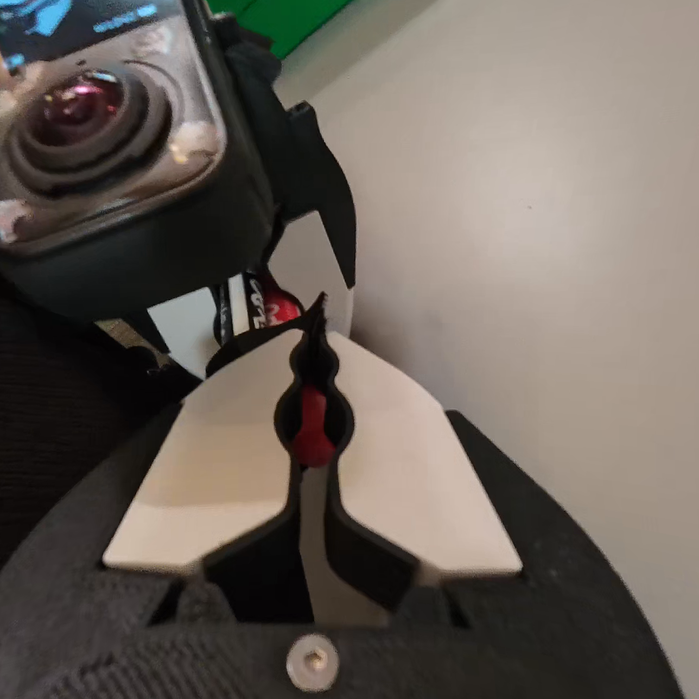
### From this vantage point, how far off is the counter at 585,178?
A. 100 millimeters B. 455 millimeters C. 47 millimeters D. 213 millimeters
D.

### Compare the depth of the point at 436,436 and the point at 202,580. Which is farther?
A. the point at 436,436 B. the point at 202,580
A.

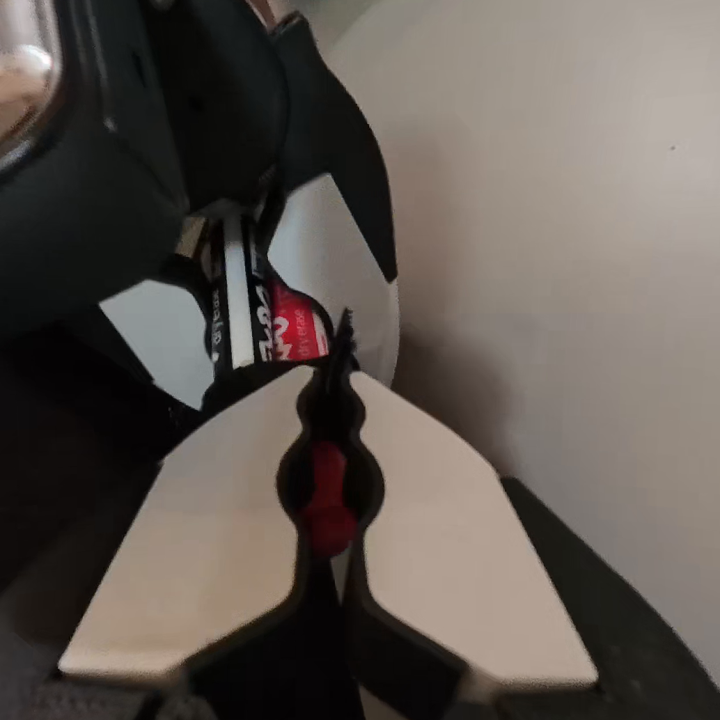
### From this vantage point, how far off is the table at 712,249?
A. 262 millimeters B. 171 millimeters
B.

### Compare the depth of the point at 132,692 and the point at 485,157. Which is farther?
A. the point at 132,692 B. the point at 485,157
B.

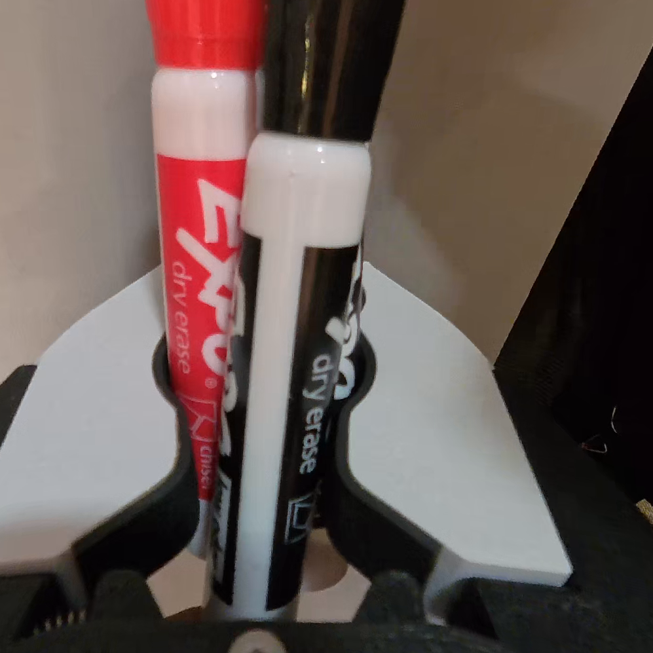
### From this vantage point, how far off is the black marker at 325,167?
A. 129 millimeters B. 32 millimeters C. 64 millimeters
C.

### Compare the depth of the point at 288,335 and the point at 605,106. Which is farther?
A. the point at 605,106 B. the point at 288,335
A.

